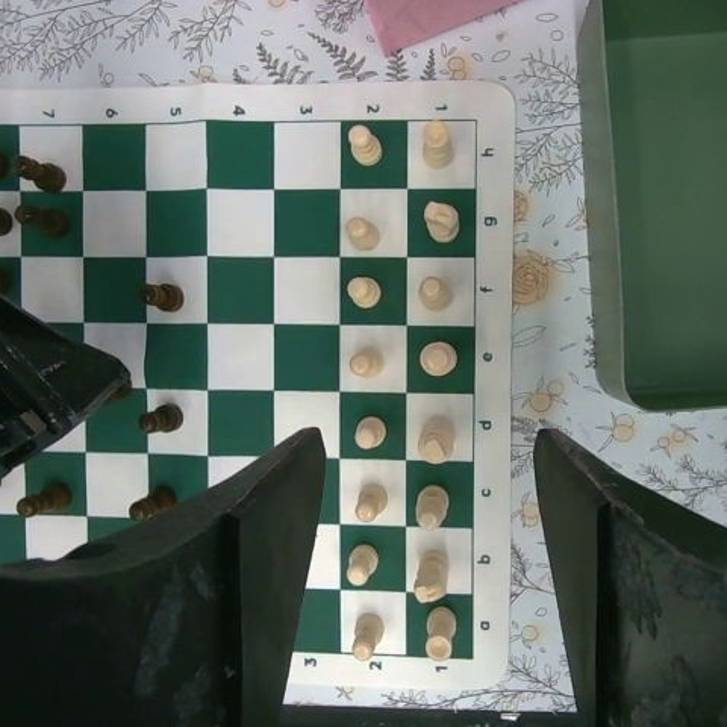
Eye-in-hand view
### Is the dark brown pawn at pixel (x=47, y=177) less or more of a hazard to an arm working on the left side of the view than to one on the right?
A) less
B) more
B

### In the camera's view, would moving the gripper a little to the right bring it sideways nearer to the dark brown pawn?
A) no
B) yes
A

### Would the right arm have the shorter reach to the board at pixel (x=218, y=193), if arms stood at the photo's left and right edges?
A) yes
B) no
B

